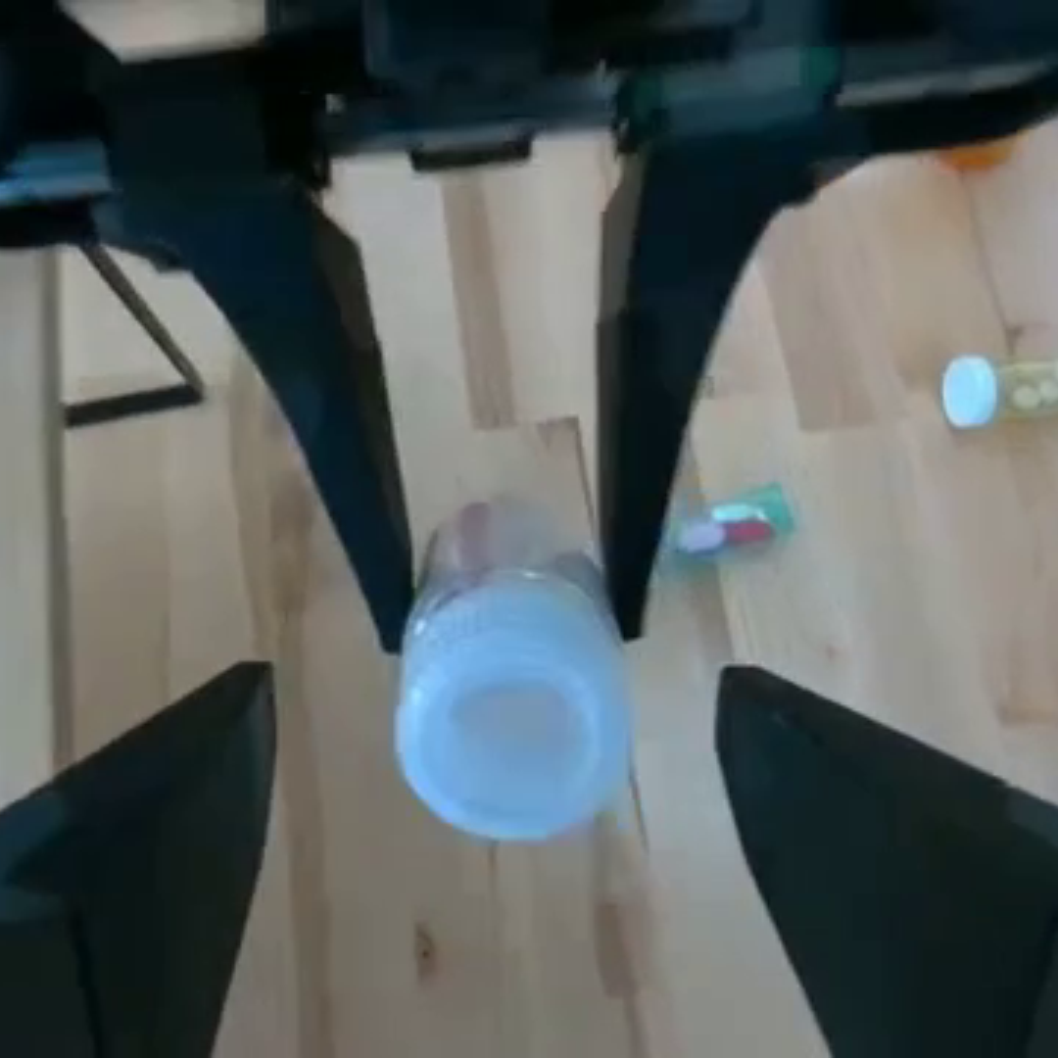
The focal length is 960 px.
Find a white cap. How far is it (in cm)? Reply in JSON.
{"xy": [512, 686], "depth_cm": 12.3}
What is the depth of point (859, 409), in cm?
37.8
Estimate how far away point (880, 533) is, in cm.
36.3
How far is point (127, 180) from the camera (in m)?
0.13
